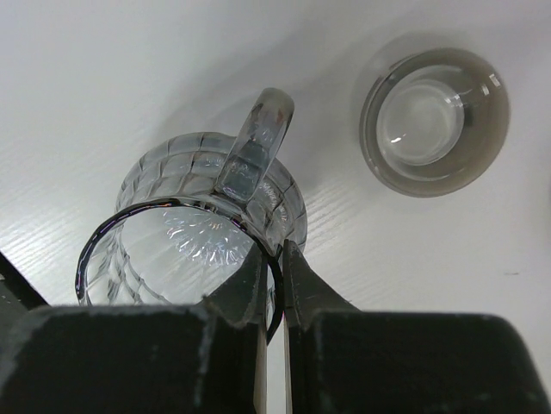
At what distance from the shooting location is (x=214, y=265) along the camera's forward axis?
159 mm

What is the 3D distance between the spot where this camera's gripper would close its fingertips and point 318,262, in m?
0.10

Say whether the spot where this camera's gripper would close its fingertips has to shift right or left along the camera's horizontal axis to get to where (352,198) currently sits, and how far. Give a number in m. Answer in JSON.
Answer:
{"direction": "right", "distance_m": 0.050}

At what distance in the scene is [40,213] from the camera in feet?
0.76

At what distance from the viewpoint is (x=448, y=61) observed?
0.593 ft

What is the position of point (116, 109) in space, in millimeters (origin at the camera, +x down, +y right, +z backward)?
(-62, -102, -210)

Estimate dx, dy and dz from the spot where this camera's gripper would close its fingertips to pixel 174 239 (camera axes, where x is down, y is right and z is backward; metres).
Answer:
(-0.003, -0.047, -0.006)

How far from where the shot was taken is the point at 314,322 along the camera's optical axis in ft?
0.11

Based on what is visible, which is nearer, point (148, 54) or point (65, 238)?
point (148, 54)

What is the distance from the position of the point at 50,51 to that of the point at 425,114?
0.23 meters

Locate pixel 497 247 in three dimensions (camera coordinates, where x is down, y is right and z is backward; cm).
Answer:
(2.8, 15.4, -23.6)

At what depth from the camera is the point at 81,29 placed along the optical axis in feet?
0.65

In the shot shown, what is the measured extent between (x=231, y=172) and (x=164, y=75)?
0.12 m

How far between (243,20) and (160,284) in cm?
15.4

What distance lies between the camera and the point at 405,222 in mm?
231

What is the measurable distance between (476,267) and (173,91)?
240 mm

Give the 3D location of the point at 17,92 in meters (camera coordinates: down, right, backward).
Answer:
(-0.072, -0.163, -0.208)

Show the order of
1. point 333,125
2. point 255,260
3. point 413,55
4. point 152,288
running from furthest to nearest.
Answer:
point 333,125 > point 413,55 > point 152,288 > point 255,260

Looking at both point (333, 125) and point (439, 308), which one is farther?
point (439, 308)

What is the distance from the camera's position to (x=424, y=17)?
194 mm

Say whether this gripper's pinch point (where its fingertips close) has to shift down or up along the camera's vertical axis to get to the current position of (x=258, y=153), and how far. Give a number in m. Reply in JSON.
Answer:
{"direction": "up", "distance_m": 0.038}

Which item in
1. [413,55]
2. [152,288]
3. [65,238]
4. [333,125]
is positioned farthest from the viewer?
[65,238]

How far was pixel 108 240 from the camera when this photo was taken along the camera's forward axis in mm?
140

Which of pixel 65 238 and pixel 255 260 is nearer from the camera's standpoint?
pixel 255 260

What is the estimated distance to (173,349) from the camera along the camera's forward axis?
3.2 centimetres

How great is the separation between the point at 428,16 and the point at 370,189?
0.349ft

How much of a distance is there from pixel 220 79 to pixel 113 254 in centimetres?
12.0
